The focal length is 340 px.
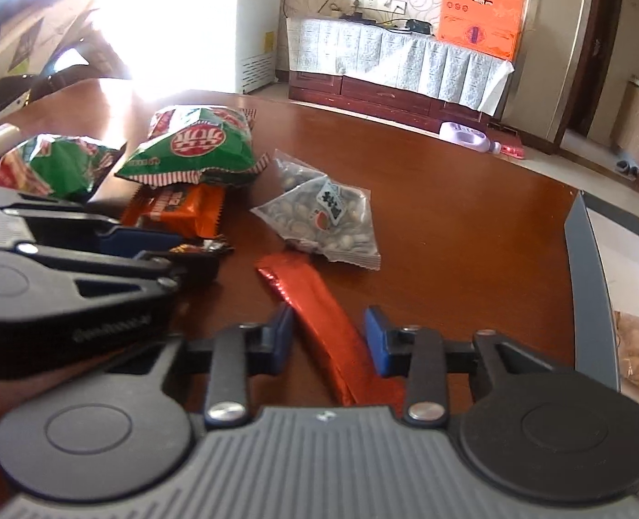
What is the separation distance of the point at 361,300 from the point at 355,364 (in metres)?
0.049

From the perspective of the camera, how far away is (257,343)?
0.094m

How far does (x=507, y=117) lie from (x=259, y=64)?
5.308ft

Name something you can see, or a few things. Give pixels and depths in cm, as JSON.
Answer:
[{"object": "grey open box", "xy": [586, 269], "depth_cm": 18.7}, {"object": "long red stick packet", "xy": [322, 315], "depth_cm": 16.8}]

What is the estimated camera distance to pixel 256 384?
14.9 centimetres

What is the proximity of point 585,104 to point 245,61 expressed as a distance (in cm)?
313.5

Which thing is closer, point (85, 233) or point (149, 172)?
point (85, 233)

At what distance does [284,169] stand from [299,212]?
0.144 ft

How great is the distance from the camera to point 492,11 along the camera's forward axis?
113.4 cm

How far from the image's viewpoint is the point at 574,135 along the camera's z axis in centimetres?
233.1

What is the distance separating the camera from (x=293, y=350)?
163mm

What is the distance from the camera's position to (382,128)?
376 mm

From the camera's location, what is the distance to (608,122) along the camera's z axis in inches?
90.07

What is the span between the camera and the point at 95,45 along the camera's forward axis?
3.123 feet

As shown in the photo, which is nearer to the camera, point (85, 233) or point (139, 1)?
point (85, 233)

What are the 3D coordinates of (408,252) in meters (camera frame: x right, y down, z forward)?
(0.059, -0.004, 0.224)

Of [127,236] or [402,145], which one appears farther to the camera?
[402,145]

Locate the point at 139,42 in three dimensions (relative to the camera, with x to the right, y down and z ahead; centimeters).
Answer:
(-123.6, -143.0, 171.8)
